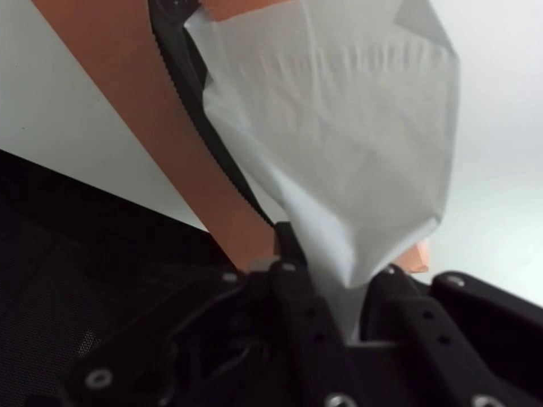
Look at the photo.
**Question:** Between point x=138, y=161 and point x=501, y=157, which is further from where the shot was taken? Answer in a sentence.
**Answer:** That would be point x=138, y=161.

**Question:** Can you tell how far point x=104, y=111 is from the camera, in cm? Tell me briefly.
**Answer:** Close to 35.5 centimetres.

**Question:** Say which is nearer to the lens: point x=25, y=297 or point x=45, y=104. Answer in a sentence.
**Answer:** Point x=45, y=104 is closer.

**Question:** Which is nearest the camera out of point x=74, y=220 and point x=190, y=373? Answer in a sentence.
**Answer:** The closer one is point x=190, y=373.

